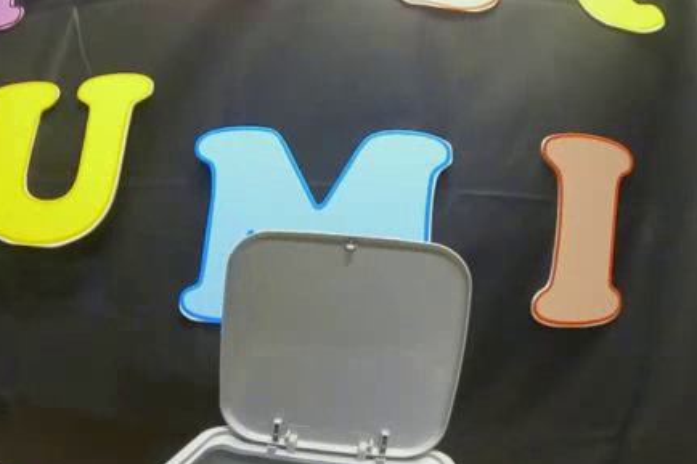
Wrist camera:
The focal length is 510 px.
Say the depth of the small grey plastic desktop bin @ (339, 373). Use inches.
Around 15.9 inches.
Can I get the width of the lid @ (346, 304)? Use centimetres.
Something like 19.4 centimetres.
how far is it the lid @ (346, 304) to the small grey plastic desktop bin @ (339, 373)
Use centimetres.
Just about 6.5 centimetres.
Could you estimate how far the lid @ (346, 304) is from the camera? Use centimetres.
Depth: 39.3 centimetres.
